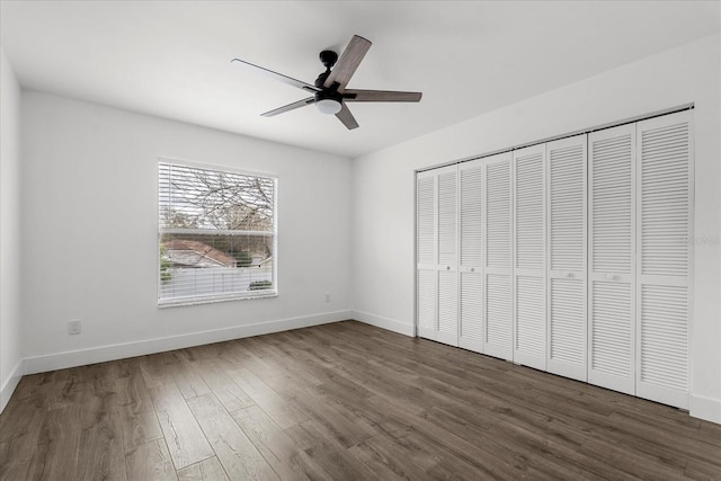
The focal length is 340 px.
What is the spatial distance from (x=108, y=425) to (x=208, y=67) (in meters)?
2.69

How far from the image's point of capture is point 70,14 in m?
2.09

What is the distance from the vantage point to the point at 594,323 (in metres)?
2.88

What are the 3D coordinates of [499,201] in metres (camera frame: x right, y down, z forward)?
(1.47, -0.42, 3.57)

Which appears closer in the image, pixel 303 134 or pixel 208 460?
pixel 208 460

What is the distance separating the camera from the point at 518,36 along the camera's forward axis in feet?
7.51

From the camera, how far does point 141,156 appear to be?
3664mm

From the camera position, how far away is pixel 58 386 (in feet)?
9.28

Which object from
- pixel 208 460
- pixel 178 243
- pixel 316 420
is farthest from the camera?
pixel 178 243

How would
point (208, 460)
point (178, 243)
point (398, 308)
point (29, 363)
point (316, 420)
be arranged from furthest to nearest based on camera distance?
point (398, 308) → point (178, 243) → point (29, 363) → point (316, 420) → point (208, 460)

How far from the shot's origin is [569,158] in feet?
10.0

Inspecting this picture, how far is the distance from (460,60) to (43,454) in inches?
147

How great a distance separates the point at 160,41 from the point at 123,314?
270 centimetres

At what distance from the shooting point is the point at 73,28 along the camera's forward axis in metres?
2.23

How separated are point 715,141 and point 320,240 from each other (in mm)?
4189

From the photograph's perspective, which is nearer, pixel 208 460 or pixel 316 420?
pixel 208 460

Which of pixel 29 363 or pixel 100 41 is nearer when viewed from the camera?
pixel 100 41

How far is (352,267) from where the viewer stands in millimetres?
5434

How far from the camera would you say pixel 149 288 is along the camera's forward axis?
3.69m

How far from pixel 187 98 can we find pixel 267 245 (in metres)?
2.03

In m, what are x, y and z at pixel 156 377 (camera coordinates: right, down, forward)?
(-1.83, 1.23, 3.02)

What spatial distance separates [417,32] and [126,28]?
6.31 feet

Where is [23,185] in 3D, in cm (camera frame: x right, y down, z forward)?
(-308, -50, 309)
